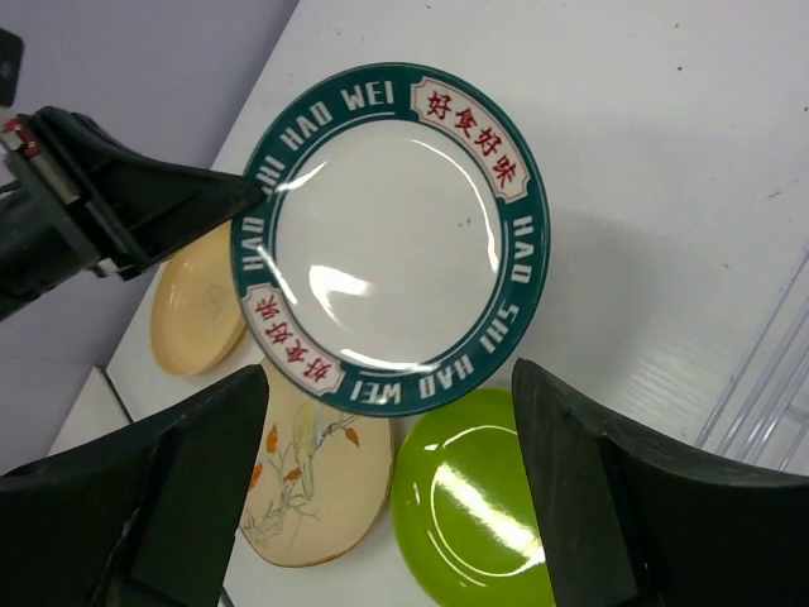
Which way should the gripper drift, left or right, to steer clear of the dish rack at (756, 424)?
Left.

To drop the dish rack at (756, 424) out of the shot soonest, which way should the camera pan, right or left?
Left.

